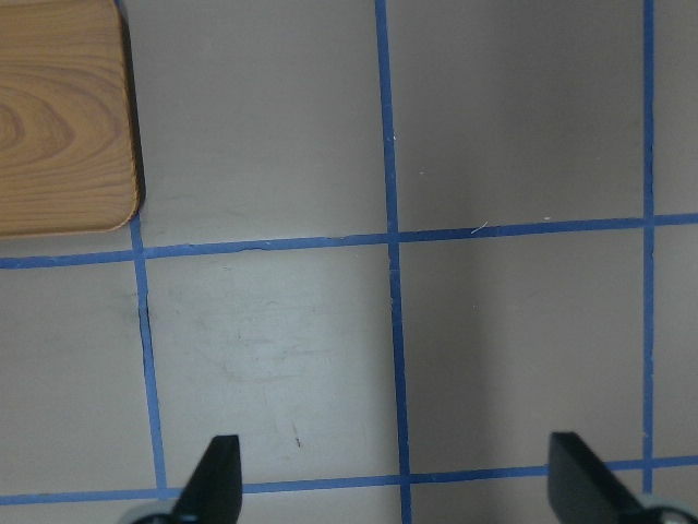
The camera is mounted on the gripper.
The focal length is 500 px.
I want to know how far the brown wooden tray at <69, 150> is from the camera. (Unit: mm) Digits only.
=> 466
